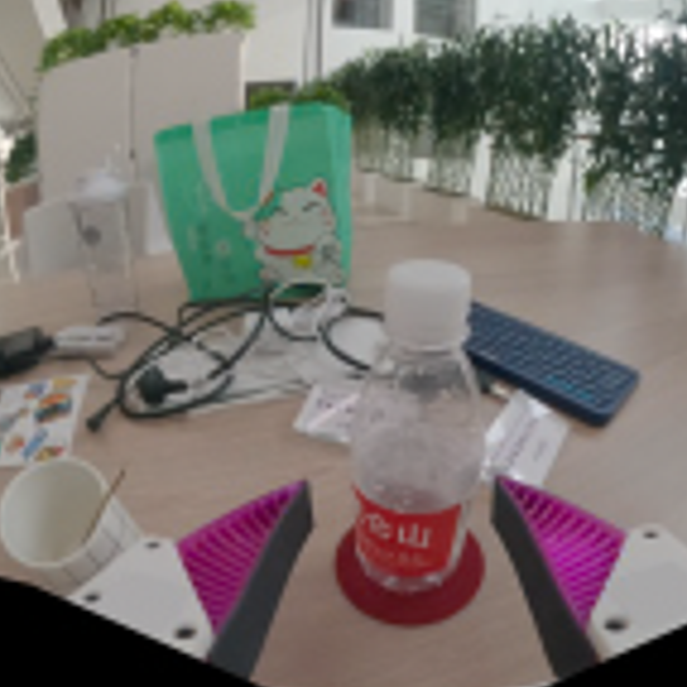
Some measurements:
The 3D distance between pixel x=381, y=117 and the keyboard at x=550, y=367 comes to 399 centimetres.
In camera coordinates, the keyboard at x=550, y=367 has a depth of 37 centimetres.
The camera sees pixel x=199, y=40 at a depth of 201 centimetres.
